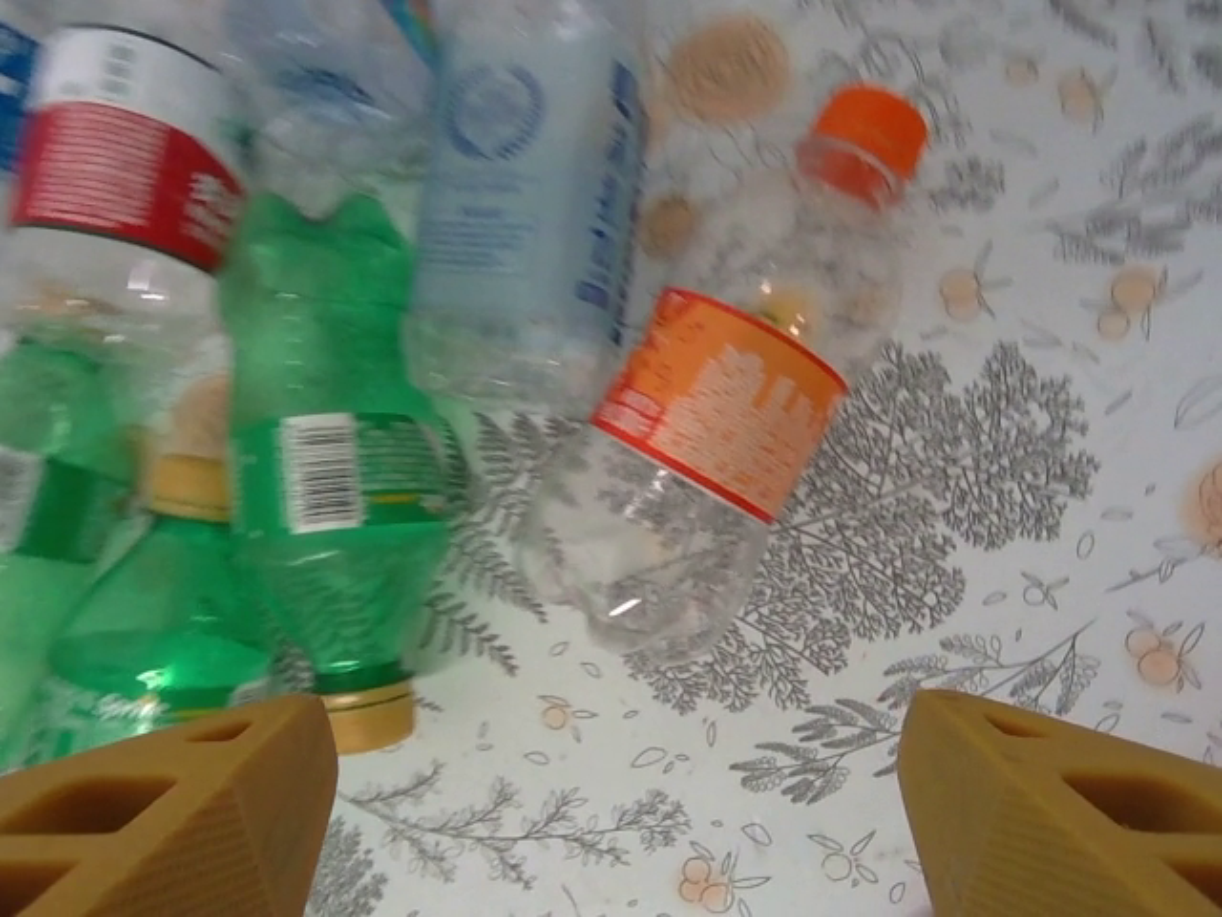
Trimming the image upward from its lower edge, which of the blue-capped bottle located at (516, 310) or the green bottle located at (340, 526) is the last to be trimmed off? The blue-capped bottle.
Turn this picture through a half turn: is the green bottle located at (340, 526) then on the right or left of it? Right.
